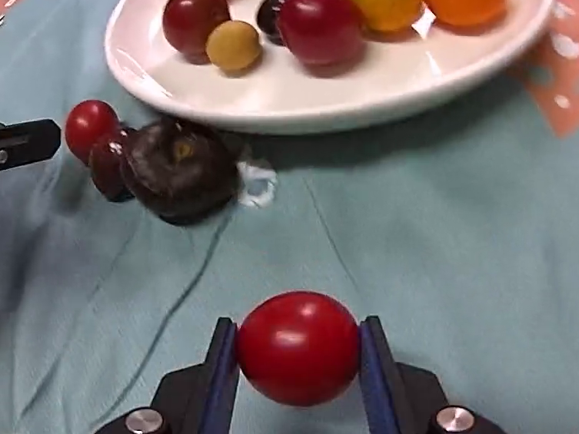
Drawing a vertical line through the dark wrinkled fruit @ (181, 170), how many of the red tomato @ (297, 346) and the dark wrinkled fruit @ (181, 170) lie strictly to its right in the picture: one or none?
One
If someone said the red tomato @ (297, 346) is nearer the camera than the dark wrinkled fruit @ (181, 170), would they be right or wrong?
Right
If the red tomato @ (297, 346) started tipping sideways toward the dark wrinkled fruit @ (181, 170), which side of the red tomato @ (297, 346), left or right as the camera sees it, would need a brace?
Left
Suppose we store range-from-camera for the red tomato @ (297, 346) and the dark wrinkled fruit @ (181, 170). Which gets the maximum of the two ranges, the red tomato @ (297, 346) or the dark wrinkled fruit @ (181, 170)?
The dark wrinkled fruit
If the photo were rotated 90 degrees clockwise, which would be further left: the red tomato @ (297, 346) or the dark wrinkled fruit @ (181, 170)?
The red tomato
